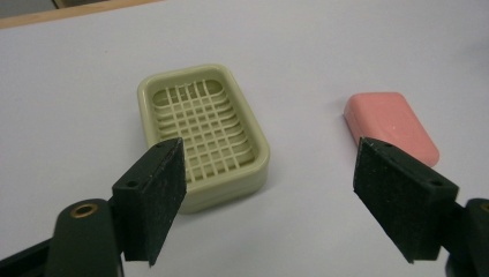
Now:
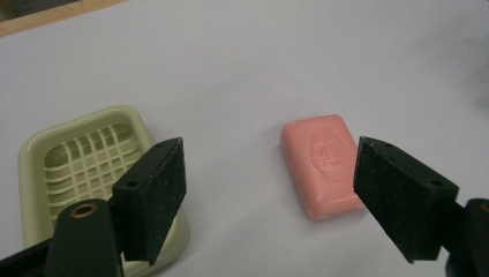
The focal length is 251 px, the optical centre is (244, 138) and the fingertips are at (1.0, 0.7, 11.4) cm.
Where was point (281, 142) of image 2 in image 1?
[346, 112]
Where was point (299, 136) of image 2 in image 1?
[366, 105]
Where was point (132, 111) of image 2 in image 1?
[225, 68]
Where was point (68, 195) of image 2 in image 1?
[171, 128]
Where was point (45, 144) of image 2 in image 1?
[153, 87]
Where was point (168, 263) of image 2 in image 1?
[251, 192]
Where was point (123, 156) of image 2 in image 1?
[214, 104]
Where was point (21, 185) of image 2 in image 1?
[141, 112]
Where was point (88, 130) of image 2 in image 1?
[186, 81]
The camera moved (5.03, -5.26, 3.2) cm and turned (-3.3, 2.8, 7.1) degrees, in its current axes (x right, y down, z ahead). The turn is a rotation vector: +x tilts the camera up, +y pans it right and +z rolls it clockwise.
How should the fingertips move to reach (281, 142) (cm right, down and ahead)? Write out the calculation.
Same point in image 1: (346, 112)
Lens distortion: small
With the camera's turn undone = (346, 112) rotated by (3.3, -2.8, -7.1) degrees = (328, 86)
Shift in y = 86 - 142 = -56 px
Pixels from centre = 86 - 138 = -52 px
Depth = (focal length * move down - pixels from centre * move ahead) / shift = (251 * (-5.26) - (-52) * 3.2) / (-56) = (-1320.26 - (-166.4)) / (-56) = -1153.86 / (-56) = 20.6 cm
Right of the camera = (x - centre x) * depth / focal length = (281 - 244) * 20.6 / 251 = 3.0 cm
Down from the camera = (y - centre y) * depth / focal length = (142 - 138) * 20.6 / 251 = 0.3 cm
From the fingertips = (right, down, depth) - fingertips = (3.0, 0.3, 20.6) - (1.0, 0.7, 11.4) = (2.0, -0.4, 9.2) cm
Between the fingers? no
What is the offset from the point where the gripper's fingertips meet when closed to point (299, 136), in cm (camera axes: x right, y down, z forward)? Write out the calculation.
Same point in image 1: (366, 105)
Lens distortion: small
With the camera's turn undone = (366, 105) rotated by (3.3, -2.8, -7.1) degrees = (347, 77)
Shift in y = 77 - 136 = -59 px
Pixels from centre = 77 - 138 = -61 px
Depth = (focal length * move down - pixels from centre * move ahead) / shift = (251 * (-5.26) - (-61) * 3.2) / (-59) = (-1320.26 - (-195.2)) / (-59) = -1125.06 / (-59) = 19.1 cm
Right of the camera = (x - centre x) * depth / focal length = (299 - 244) * 19.1 / 251 = 4.2 cm
Down from the camera = (y - centre y) * depth / focal length = (136 - 138) * 19.1 / 251 = -0.2 cm
From the fingertips = (right, down, depth) - fingertips = (4.2, -0.2, 19.1) - (1.0, 0.7, 11.4) = (3.2, -0.9, 7.7) cm
Between the fingers? no
